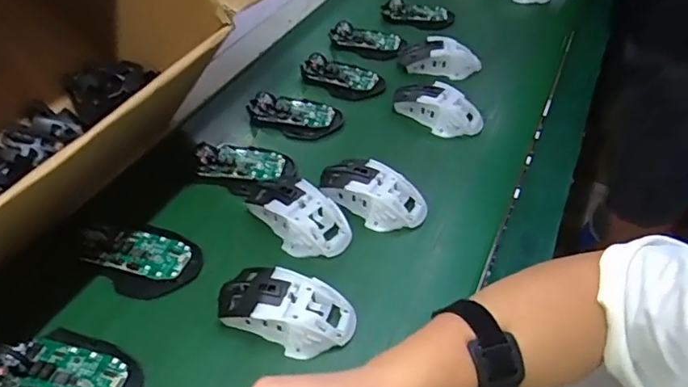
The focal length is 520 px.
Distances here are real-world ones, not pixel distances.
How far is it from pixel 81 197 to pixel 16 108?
0.122 m

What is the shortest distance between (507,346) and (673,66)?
3.211 feet

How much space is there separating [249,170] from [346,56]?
0.875ft

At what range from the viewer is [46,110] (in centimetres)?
56.1

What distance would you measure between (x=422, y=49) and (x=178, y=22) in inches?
12.64

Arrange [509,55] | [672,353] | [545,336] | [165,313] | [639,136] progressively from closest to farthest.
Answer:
[672,353], [545,336], [165,313], [509,55], [639,136]

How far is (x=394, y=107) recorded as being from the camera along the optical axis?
645 millimetres

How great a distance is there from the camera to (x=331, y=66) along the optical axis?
0.701 metres

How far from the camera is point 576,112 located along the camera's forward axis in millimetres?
647

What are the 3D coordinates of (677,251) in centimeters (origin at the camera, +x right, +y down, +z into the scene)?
(23.2, 4.0, 35.5)

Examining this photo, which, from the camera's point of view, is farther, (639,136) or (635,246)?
(639,136)

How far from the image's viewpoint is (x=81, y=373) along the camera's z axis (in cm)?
40.5

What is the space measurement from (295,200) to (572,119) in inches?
14.45

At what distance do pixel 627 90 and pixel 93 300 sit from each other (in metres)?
1.121

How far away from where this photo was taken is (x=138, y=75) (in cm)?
59.6

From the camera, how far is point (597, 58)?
1.008 m

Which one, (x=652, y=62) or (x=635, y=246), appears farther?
(x=652, y=62)

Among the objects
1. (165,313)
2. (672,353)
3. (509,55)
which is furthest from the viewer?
(509,55)

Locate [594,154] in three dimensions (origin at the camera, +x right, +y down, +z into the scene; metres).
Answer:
(0.672, -0.104, 1.379)

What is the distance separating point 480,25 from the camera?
2.884 ft

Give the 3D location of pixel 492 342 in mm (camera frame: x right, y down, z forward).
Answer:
(102, 102, 355)

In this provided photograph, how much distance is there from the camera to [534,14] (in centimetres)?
86.5

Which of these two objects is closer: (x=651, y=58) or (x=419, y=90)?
(x=419, y=90)
